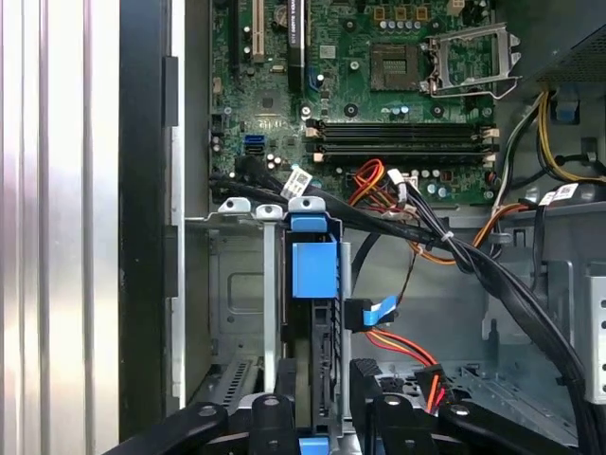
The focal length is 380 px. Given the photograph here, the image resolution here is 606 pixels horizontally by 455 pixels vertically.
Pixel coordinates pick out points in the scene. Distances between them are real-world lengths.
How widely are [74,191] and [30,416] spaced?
204mm

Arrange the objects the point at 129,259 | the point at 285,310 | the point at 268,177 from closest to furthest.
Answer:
the point at 129,259 → the point at 285,310 → the point at 268,177

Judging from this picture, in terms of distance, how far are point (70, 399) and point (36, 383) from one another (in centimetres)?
3.3

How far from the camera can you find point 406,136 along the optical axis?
0.316 m

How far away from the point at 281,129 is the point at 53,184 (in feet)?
0.693

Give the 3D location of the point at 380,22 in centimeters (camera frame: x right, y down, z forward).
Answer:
(6.9, -18.1, 32.3)

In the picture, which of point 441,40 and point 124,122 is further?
point 441,40

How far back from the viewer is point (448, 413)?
108 mm

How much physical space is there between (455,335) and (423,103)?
207 millimetres

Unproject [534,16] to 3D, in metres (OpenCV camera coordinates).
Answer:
(0.177, -0.163, 0.282)

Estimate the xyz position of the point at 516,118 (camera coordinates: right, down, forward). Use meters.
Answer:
(0.194, -0.102, 0.334)

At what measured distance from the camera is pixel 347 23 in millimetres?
325

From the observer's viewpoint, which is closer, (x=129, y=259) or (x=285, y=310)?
(x=129, y=259)

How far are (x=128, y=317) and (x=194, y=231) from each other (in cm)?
12.5

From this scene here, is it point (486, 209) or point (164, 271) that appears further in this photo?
point (486, 209)

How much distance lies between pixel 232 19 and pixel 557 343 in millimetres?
335

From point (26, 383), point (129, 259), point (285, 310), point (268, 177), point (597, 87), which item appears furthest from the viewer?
point (26, 383)

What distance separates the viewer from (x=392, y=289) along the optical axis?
337 mm

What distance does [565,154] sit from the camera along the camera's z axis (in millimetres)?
335

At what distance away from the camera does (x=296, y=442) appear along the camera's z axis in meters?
0.090

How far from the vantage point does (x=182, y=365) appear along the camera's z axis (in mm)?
168

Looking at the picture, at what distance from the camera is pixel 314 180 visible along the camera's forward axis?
31.9cm

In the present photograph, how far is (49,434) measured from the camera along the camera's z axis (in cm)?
33.0
